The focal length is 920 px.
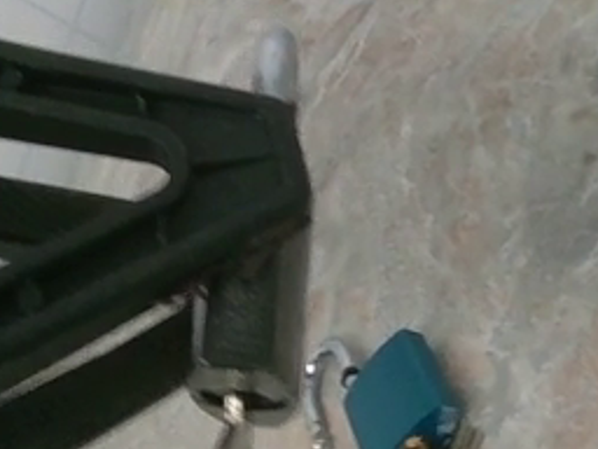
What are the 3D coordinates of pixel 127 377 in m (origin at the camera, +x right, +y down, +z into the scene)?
(-0.023, 0.021, 0.126)

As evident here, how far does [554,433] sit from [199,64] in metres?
0.396

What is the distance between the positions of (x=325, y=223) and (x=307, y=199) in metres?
0.283

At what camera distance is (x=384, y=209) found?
352 mm

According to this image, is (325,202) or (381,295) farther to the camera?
(325,202)

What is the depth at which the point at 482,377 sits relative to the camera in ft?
0.901

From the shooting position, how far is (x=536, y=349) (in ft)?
0.859

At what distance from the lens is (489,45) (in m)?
0.336

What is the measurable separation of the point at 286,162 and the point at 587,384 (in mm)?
169

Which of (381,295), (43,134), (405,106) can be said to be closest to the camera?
(43,134)

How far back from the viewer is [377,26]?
1.347 ft

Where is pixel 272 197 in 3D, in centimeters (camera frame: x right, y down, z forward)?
(-0.3, -0.3, 9.9)

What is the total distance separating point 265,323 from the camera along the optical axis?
0.100m

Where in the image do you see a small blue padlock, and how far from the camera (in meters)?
(395,403), 0.281 meters

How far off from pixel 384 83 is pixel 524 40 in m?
0.080

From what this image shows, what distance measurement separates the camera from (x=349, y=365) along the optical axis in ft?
1.058

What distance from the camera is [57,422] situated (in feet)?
0.404
